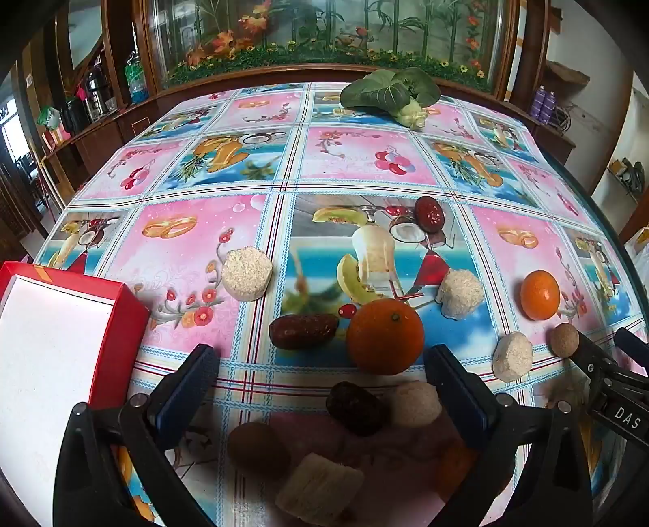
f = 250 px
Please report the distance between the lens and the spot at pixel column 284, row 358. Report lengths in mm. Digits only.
114
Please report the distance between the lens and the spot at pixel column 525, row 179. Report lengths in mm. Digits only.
238
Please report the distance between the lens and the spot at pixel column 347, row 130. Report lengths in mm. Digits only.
269
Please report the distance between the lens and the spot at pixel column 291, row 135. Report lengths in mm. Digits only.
259
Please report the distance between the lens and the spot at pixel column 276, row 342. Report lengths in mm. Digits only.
108
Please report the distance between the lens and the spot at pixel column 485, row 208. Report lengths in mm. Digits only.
185
